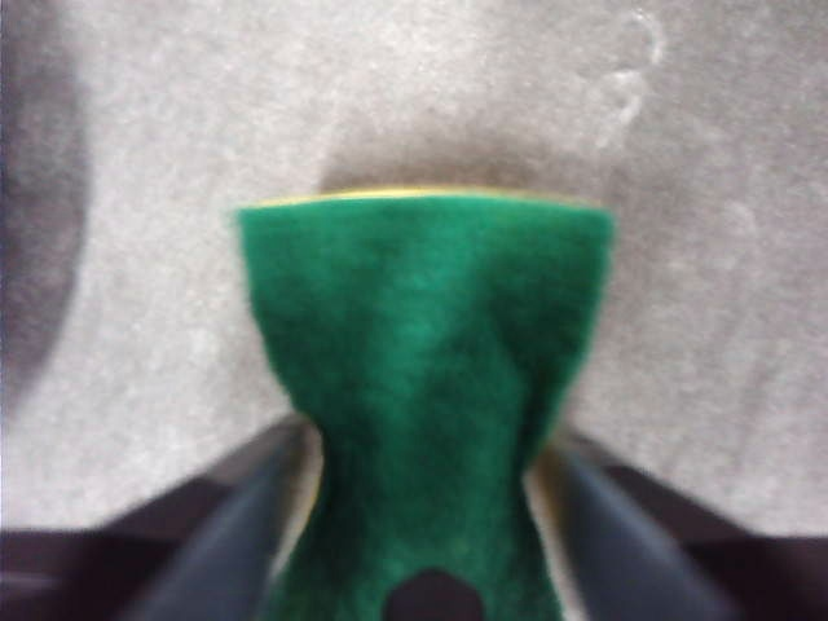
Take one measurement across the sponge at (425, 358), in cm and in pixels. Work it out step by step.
Real size ≈ 6.7 cm
Opposite edges: (425, 190), (425, 571)
Size in pixels = 571 - 190 = 381 px
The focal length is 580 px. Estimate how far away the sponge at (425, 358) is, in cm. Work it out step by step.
Distance from the camera = focal length · real size / size in pixels = 580 · 6.7 / 381 = 10.2 cm
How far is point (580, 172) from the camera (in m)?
0.129
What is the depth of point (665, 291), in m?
0.131
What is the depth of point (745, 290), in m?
0.130
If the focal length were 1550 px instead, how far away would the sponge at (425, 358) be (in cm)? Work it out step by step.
Distance from the camera = focal length · real size / size in pixels = 1550 · 6.7 / 381 = 27.3 cm
